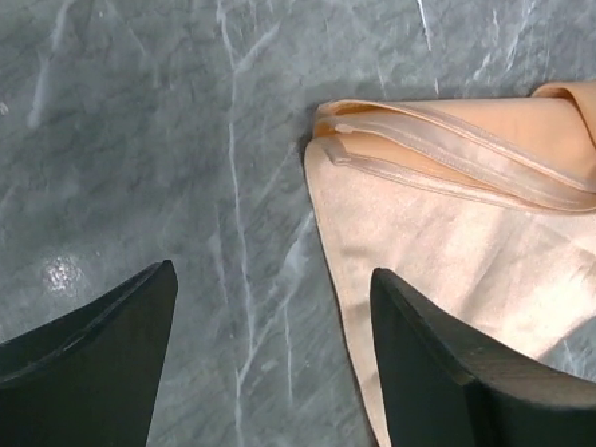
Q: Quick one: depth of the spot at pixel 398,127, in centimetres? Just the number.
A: 24.7
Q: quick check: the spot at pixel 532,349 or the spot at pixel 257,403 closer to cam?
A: spot at pixel 257,403
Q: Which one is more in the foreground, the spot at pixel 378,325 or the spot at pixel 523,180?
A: spot at pixel 378,325
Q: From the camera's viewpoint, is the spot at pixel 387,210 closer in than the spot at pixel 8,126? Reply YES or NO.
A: NO
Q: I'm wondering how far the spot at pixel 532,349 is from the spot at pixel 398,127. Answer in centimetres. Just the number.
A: 22.3
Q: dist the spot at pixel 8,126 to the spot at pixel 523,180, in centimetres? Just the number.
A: 25.7
